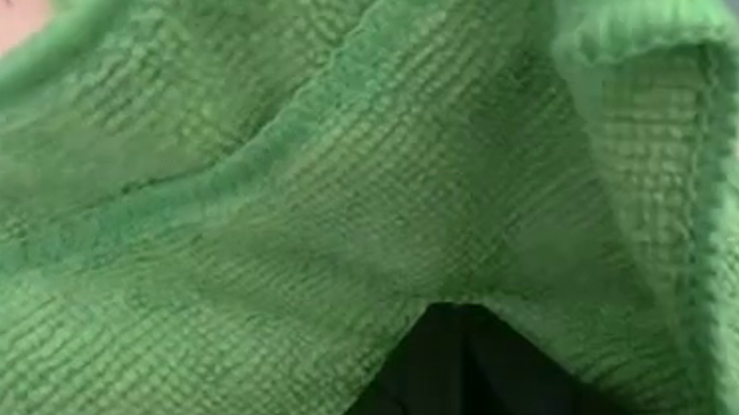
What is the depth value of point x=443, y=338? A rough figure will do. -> around 3 in
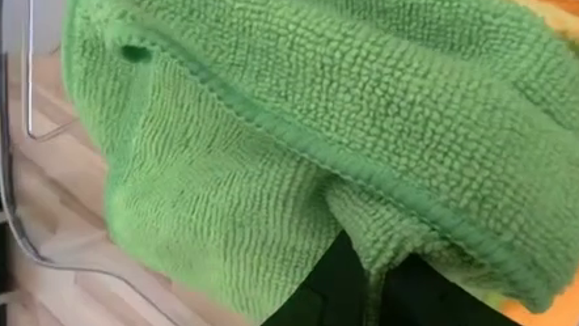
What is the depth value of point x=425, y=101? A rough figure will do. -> around 3 in
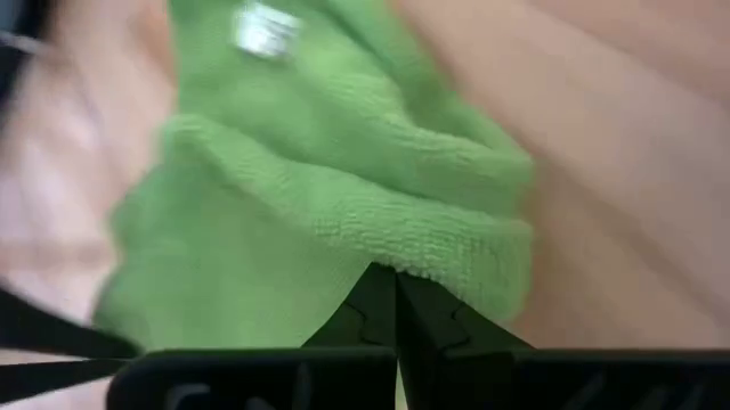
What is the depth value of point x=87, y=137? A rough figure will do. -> around 10 in
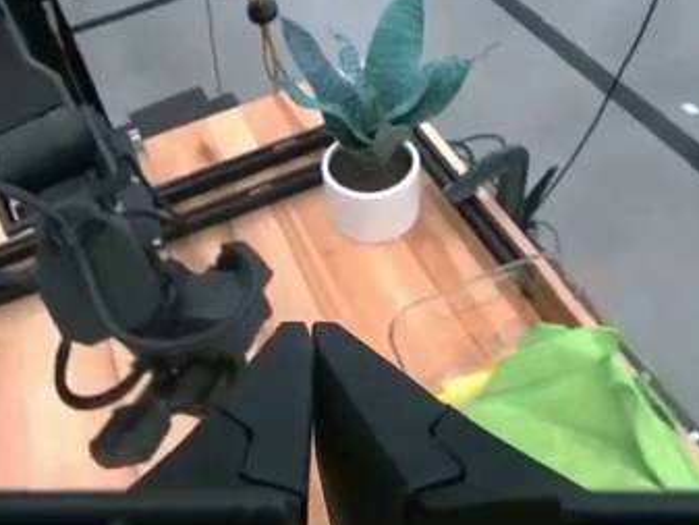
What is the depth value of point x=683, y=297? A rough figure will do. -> around 65 in
